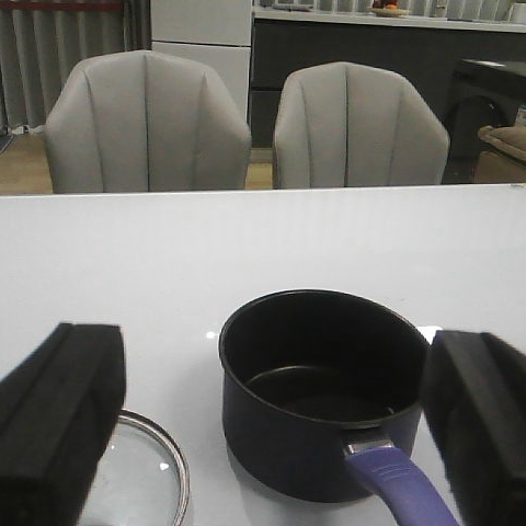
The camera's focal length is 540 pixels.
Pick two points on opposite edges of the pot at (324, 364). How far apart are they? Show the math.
True size ≈ 17.9 cm
Opposite edges: (311, 290), (343, 501)
Apparent size = sqrt((343 - 311)^2 + (501 - 290)^2) = 213 px
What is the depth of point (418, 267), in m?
0.752
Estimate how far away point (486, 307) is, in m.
0.666
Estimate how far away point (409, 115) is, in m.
1.429
